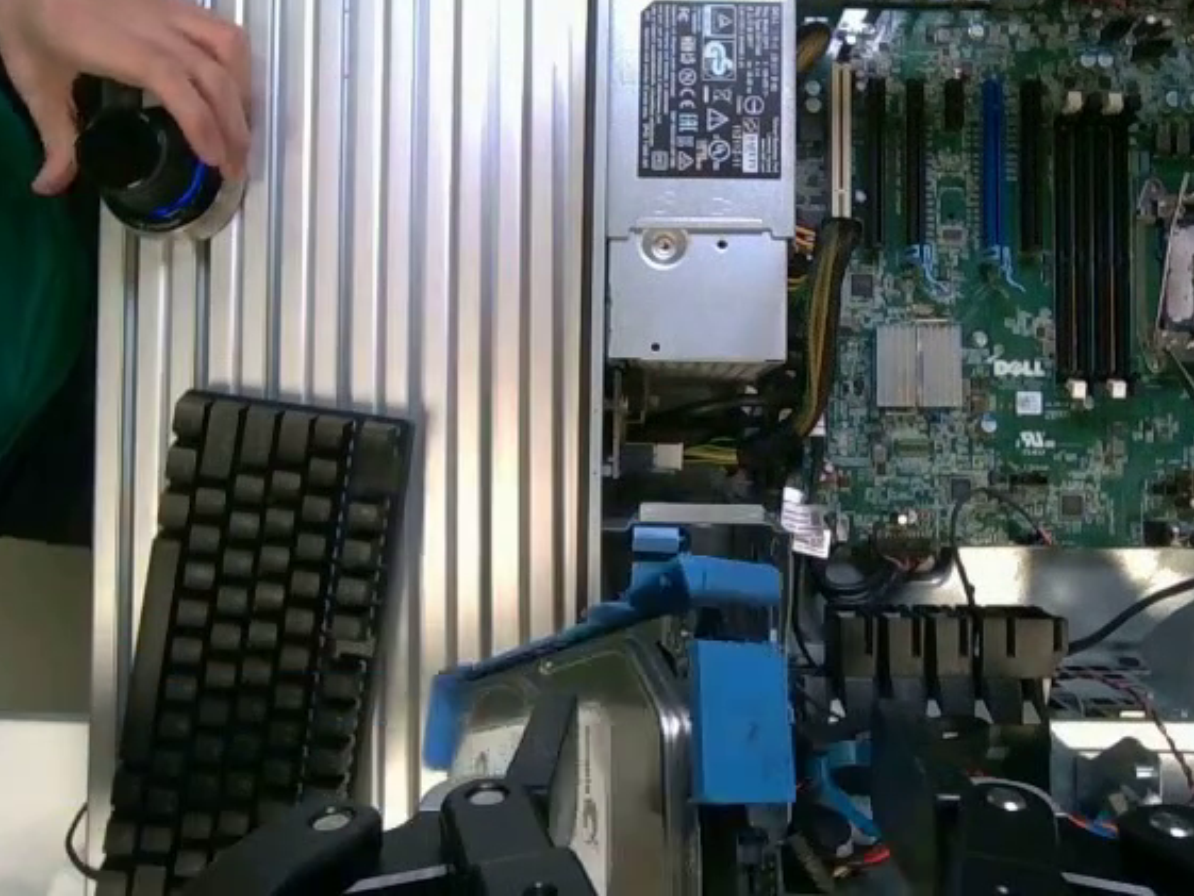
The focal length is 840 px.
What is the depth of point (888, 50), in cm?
43.8
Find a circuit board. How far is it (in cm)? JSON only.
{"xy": [1178, 448], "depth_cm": 43.0}
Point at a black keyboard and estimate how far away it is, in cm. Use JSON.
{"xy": [279, 511], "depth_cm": 42.1}
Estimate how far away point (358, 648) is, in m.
0.423
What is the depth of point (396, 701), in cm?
45.4
